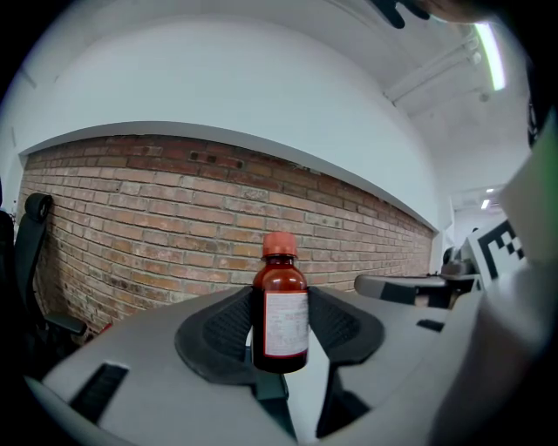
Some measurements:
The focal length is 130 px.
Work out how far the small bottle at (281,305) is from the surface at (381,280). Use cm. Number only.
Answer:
10.9
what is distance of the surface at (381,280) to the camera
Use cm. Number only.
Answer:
11.0
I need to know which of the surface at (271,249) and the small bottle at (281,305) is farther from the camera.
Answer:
surface at (271,249)
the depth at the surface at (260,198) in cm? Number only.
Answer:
54.5
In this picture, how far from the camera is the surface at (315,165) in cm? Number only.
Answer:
55.0
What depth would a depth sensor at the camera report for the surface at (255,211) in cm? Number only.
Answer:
53.7
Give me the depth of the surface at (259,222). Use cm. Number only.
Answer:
54.0
